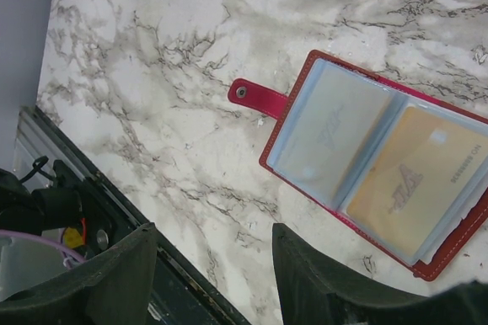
Operator: Hey, is the card holder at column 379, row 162 within 30 centimetres of your fingertips right now?
Robot: yes
